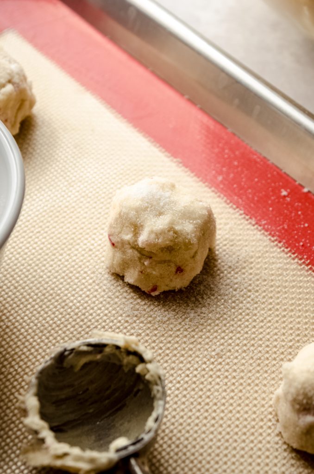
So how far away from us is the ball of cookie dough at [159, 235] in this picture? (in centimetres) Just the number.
28.4
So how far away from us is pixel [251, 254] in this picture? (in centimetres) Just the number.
31.0
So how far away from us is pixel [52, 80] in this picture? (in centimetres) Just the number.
37.0
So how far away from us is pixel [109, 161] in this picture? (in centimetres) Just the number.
33.9
